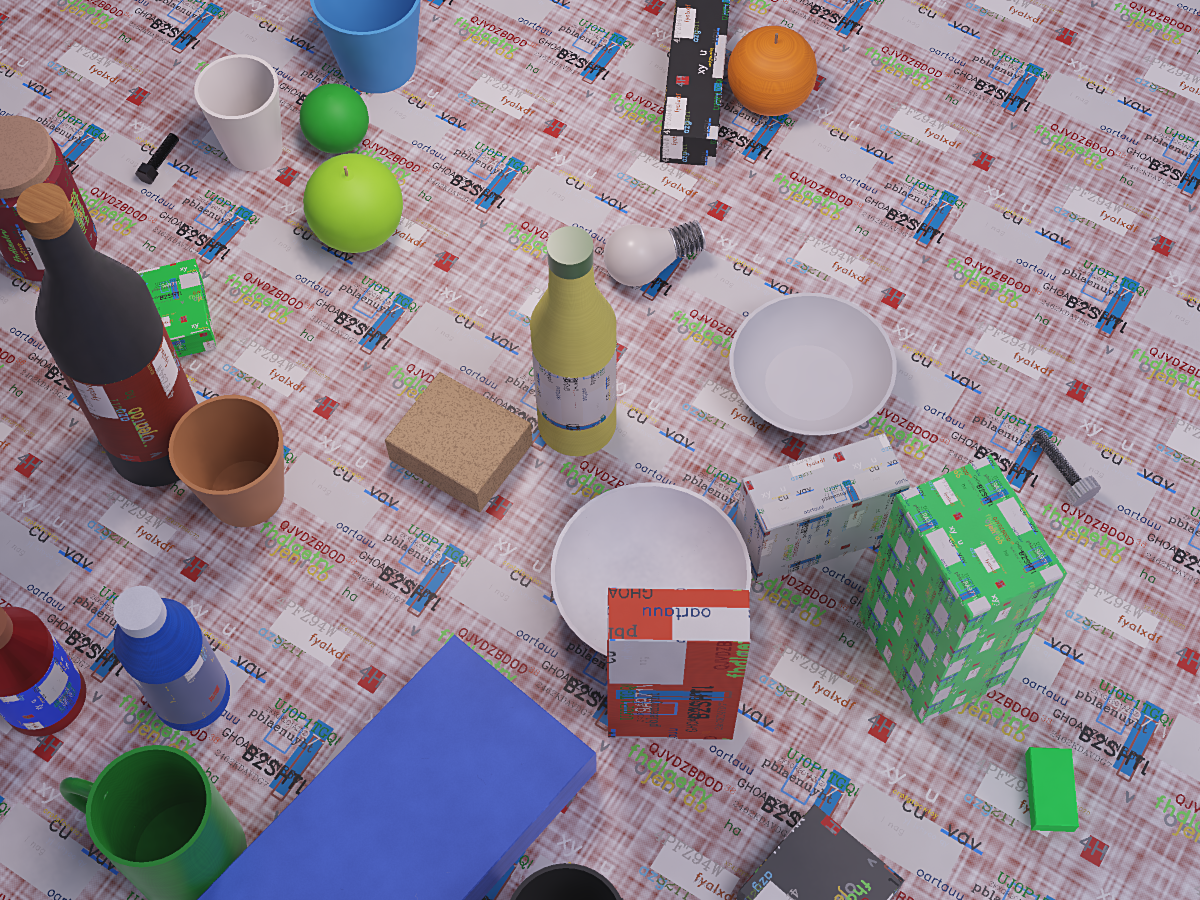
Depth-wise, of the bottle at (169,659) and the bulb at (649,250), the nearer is the bottle.
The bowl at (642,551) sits 4.1 ft from the camera.
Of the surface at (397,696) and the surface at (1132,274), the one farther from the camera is the surface at (1132,274).
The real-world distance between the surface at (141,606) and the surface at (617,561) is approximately 1.1 ft.
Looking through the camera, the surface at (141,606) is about 3.5 ft away.
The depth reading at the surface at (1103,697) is 3.9 ft.
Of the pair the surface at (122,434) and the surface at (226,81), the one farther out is the surface at (226,81).
